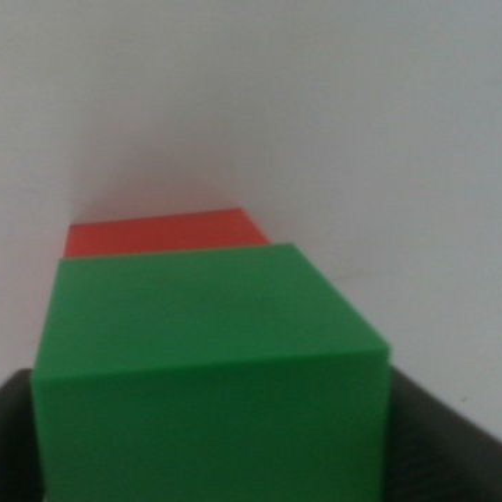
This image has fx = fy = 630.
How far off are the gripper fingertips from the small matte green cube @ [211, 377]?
23 mm
